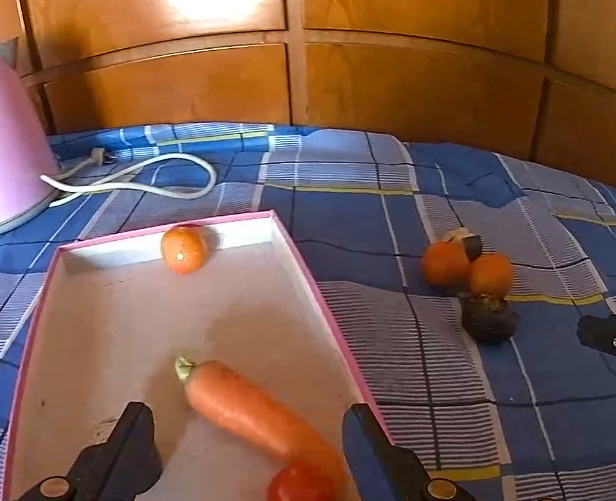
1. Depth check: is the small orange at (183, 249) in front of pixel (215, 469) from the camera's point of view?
no
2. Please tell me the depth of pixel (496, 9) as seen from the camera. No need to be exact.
roughly 45 centimetres
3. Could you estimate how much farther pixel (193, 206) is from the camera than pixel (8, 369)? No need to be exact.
roughly 19 centimetres
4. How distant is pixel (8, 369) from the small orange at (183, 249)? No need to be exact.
roughly 17 centimetres
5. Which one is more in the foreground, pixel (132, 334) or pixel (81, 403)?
pixel (81, 403)
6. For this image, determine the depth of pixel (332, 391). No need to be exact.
roughly 22 centimetres
